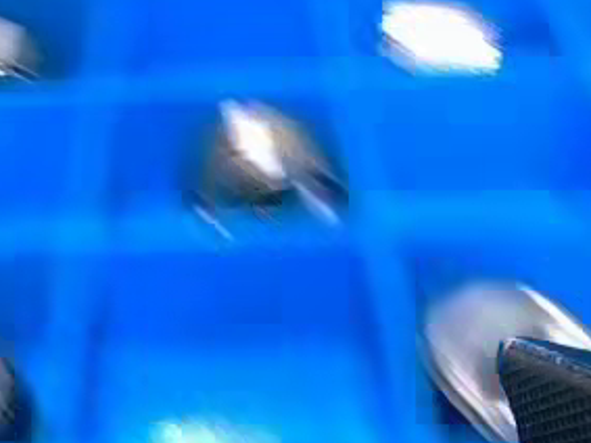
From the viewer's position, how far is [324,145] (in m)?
0.17

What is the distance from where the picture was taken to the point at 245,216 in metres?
0.16

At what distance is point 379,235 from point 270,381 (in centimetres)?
3.2

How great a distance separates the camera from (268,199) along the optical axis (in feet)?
0.52

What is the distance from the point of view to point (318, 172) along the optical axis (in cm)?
16.2

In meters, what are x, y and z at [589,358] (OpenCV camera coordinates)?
(0.031, 0.015, 0.095)

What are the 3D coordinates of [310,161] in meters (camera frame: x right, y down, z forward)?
(0.002, -0.011, 0.162)

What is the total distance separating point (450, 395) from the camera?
129mm

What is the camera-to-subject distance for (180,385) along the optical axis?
0.14 metres

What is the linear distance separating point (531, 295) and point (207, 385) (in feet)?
0.18

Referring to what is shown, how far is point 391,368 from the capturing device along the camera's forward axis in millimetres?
129

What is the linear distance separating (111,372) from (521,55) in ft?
0.38

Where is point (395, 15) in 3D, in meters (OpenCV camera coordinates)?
(0.021, -0.044, 0.187)

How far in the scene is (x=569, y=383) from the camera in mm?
93

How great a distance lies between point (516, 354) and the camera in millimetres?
104

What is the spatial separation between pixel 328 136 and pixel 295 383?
0.05 meters
